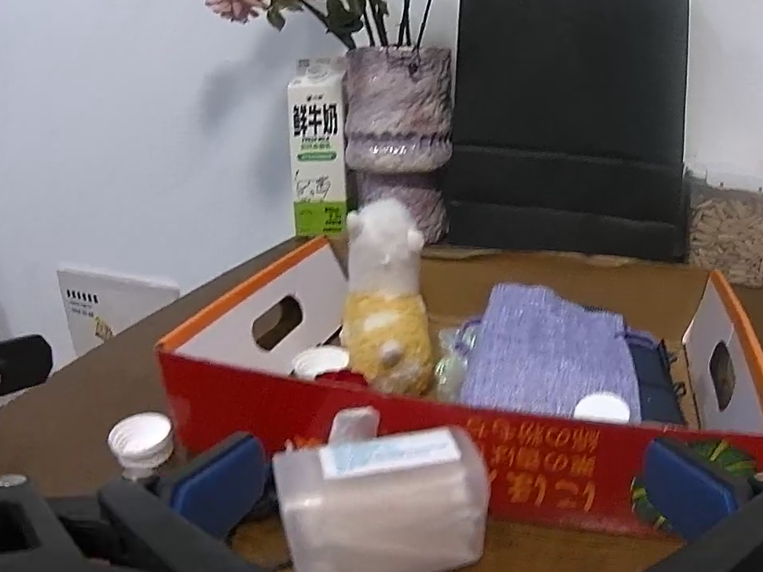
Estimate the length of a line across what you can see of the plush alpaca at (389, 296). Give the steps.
Physical size ≈ 5.2 cm
Opposite edges: (346, 300), (419, 294)
Size in the image = √((419 − 346)² + (300 − 294)²) = 73 px
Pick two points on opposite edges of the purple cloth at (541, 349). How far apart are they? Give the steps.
Physical size ≈ 9.3 cm
Opposite edges: (475, 342), (631, 360)
Size in the image = √((631 − 475)² + (360 − 342)²) = 157 px
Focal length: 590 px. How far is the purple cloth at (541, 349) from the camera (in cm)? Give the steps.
Depth = focal length × physical size ÷ size in the image = 590 × 9.3 ÷ 157 = 34.9 cm
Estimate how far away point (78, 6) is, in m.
0.87
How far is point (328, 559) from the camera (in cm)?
21.6
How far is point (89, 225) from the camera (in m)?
1.05
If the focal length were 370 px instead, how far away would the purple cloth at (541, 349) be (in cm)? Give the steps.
Depth = focal length × physical size ÷ size in the image = 370 × 9.3 ÷ 157 = 21.9 cm
